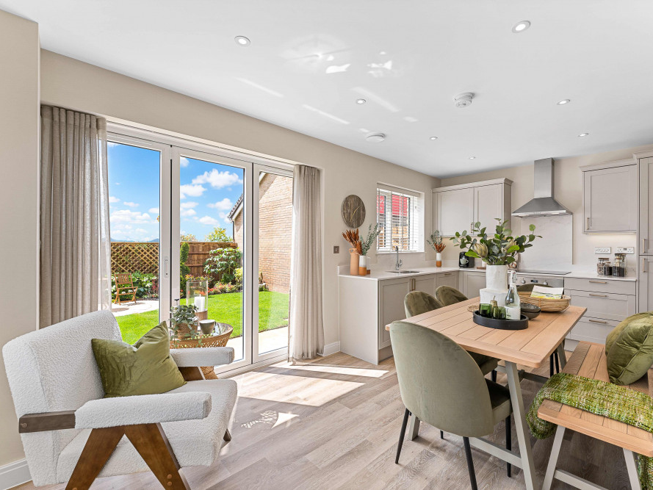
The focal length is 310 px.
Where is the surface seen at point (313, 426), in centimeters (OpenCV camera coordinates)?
(-9, 132, 225)

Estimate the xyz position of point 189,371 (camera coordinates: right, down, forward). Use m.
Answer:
(-0.83, 0.77, 1.93)

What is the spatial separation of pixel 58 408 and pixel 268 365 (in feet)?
7.36

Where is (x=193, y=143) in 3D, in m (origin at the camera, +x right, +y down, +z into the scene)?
(-1.19, -0.91, 2.87)

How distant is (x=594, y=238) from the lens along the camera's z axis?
395 cm

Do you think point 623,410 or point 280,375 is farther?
point 280,375

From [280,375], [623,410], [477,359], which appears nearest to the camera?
[623,410]

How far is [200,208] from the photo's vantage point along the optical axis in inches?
117

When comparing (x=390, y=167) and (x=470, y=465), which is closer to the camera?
(x=470, y=465)

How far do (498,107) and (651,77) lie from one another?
3.23 feet

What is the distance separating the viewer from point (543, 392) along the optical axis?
1.55 metres

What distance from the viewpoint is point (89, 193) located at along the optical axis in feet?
7.28

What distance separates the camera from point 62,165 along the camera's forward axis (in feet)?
6.97

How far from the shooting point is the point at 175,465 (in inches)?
51.0

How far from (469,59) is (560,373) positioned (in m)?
2.03

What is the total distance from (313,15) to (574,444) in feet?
10.1

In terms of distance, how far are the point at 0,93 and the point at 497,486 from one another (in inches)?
135

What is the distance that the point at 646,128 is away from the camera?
3009 millimetres

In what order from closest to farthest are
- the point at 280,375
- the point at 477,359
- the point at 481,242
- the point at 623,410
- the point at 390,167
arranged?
1. the point at 623,410
2. the point at 481,242
3. the point at 477,359
4. the point at 280,375
5. the point at 390,167

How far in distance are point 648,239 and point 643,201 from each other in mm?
426

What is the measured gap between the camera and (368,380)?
301cm

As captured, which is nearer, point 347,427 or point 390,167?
point 347,427

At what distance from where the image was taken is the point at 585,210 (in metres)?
3.82
